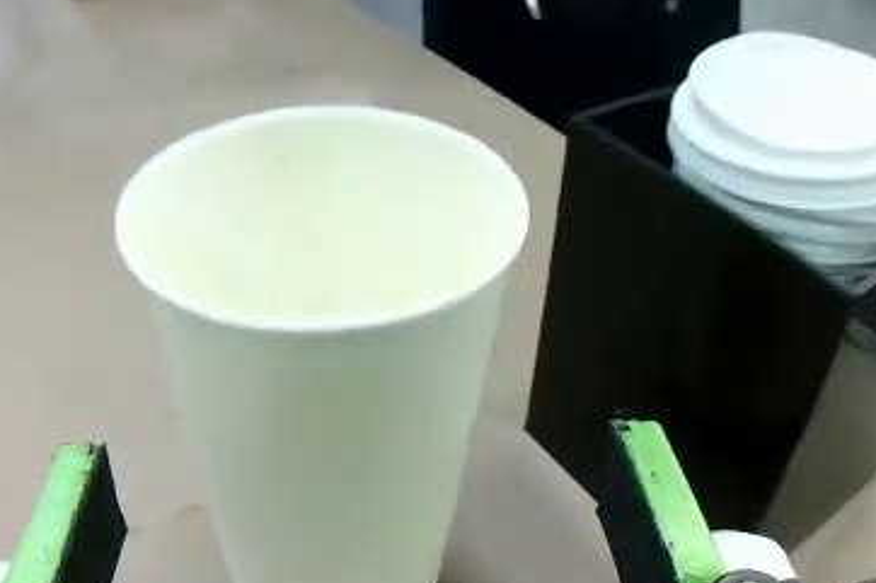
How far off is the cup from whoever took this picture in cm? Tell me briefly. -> 23.6 cm.
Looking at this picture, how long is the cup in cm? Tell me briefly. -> close to 13.0 cm
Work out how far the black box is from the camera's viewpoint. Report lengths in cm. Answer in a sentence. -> I'd estimate 21.7 cm.
